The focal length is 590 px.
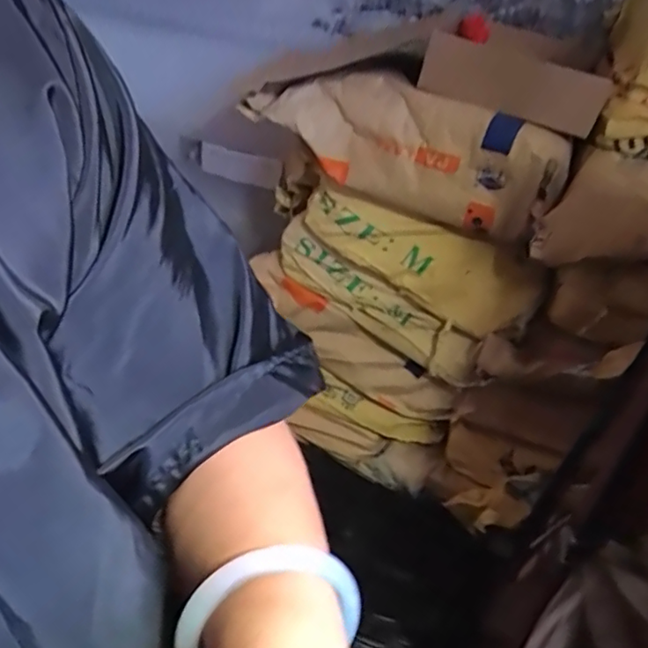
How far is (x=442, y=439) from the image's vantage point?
1.274 m

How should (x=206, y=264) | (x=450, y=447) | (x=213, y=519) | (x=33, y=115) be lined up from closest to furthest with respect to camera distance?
(x=33, y=115) < (x=213, y=519) < (x=206, y=264) < (x=450, y=447)

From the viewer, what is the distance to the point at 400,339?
3.827 ft

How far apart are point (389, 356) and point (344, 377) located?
0.441ft

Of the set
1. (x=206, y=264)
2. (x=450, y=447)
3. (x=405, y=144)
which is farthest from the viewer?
(x=450, y=447)

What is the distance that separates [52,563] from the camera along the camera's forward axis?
0.173 m

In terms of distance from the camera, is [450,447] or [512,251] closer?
[512,251]

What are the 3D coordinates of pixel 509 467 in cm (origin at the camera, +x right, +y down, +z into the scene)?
(38.1, 29.6, 120.8)

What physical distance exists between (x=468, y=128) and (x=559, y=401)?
54.7cm

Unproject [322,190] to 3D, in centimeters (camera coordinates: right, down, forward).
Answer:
(-0.3, -25.4, 112.1)

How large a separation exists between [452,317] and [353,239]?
9.06 inches

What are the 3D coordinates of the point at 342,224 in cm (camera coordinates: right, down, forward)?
(3.5, -18.3, 108.6)

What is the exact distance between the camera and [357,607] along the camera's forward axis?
0.768ft

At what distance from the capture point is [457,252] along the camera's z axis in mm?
996

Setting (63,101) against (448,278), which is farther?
(448,278)

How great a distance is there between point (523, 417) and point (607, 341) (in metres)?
0.237

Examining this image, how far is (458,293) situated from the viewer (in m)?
1.018

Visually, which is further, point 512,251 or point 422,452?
point 422,452

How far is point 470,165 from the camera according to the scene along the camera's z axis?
36.52 inches

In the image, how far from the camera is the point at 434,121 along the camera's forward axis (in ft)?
2.954

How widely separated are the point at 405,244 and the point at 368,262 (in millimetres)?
82

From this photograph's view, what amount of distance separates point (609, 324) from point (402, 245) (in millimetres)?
369

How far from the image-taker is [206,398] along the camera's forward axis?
0.270 meters
